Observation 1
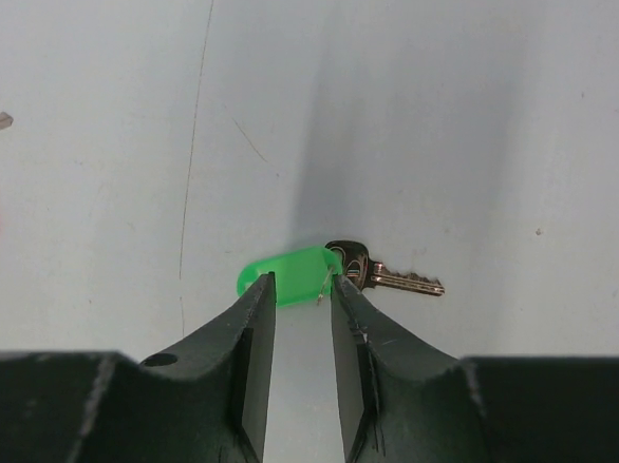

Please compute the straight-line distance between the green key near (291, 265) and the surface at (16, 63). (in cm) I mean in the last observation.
~18.3 centimeters

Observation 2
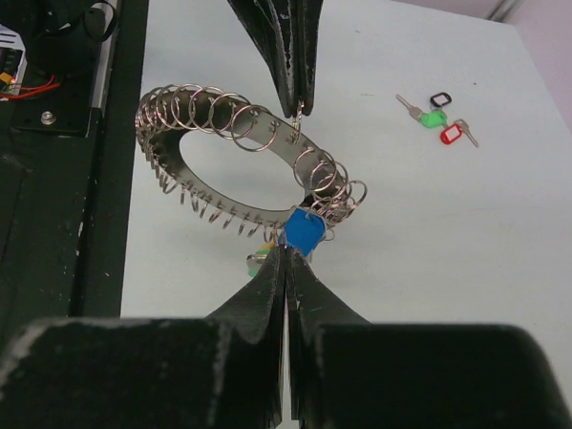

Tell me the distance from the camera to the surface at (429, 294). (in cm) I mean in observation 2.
~42.7 centimeters

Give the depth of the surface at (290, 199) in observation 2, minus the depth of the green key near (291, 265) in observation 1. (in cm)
25.3 centimeters

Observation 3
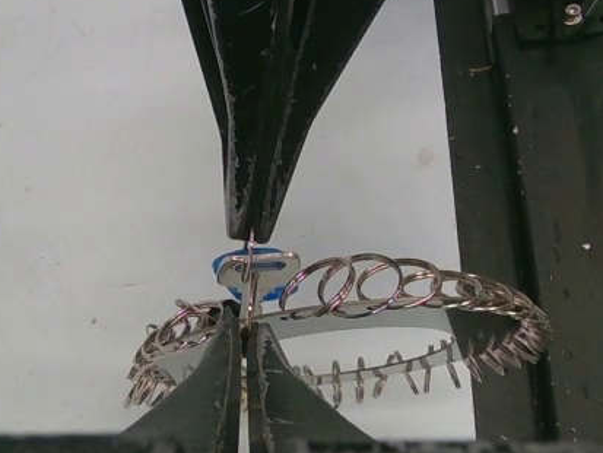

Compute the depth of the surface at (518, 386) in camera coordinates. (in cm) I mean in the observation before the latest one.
~3.1 centimeters

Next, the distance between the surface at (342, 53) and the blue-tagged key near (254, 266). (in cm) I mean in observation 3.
~6.6 centimeters

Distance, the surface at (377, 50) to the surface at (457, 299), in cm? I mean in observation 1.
~11.4 centimeters

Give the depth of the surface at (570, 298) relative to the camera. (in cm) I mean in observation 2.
~47.4 centimeters

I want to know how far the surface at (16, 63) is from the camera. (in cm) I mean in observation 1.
~21.6 centimeters

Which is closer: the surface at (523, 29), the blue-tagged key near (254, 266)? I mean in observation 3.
the blue-tagged key near (254, 266)

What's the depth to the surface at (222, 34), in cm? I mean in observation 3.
~11.9 centimeters

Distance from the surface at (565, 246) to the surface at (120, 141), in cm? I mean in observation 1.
~20.9 centimeters

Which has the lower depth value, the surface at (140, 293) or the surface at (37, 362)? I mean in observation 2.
the surface at (37, 362)

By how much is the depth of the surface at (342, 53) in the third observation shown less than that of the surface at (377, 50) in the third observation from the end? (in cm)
6.0 centimeters

